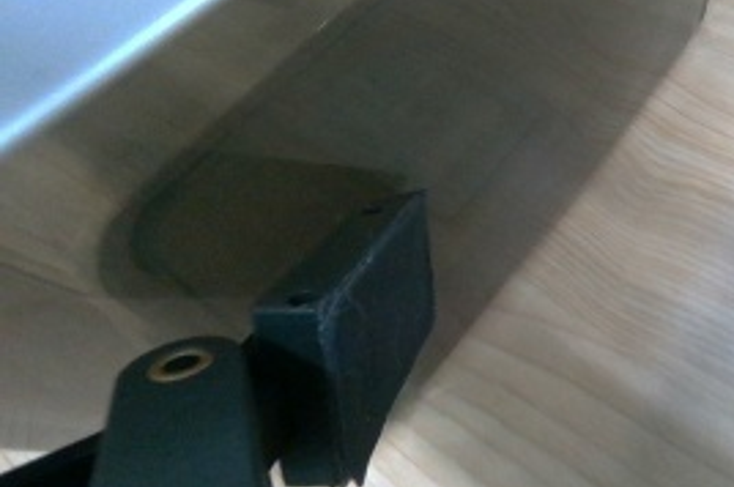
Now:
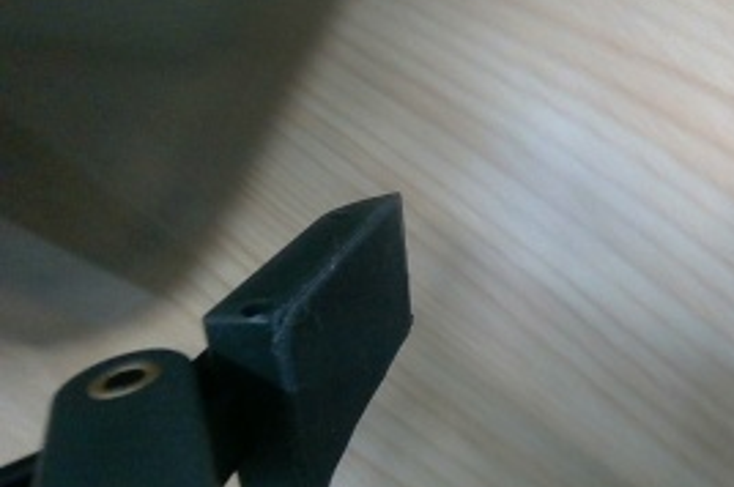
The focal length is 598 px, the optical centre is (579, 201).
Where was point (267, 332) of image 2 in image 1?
on the gripper
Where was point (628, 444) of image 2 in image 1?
out of view
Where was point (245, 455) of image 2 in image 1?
on the gripper
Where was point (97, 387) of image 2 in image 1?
on the gripper
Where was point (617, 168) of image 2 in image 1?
out of view
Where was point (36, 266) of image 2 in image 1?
out of view
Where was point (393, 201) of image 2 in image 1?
on the gripper
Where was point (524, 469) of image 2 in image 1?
out of view
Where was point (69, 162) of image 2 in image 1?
out of view
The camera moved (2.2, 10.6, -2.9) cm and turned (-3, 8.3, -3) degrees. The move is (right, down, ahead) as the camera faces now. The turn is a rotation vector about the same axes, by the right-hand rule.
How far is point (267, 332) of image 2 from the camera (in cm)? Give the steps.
Same point in image 1: it moves with the camera, so can't triangulate
Estimated depth ≈ 5.9 cm
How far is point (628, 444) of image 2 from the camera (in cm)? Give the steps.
Same point in image 1: out of view, so can't triangulate
Estimated depth ≈ 11.3 cm
